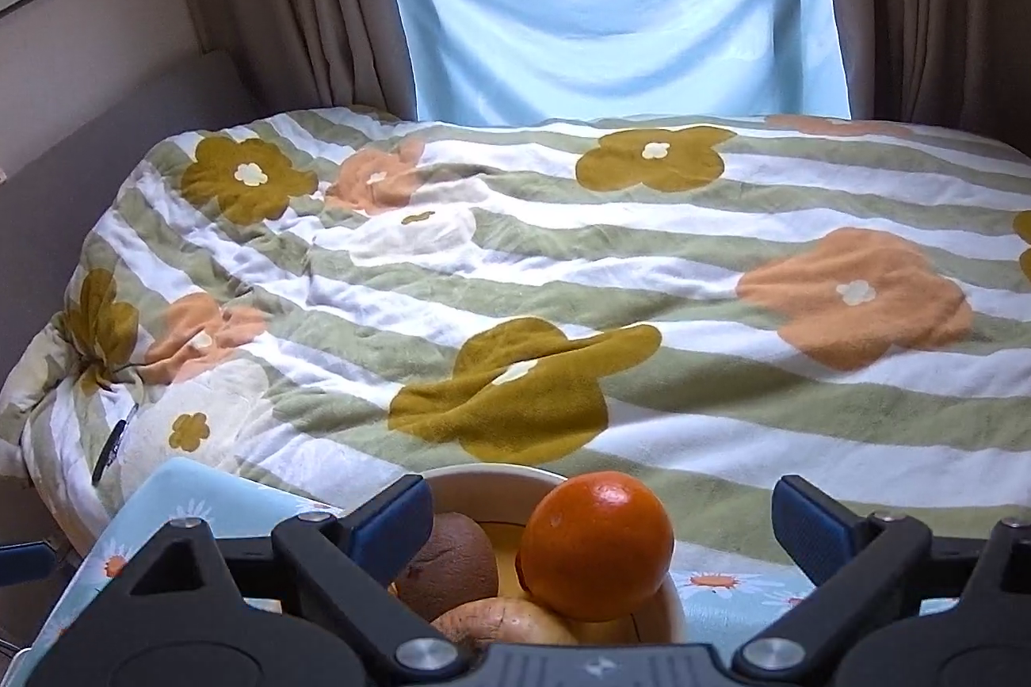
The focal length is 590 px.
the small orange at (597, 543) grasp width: 0.06 metres.
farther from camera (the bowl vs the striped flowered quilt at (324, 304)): The striped flowered quilt.
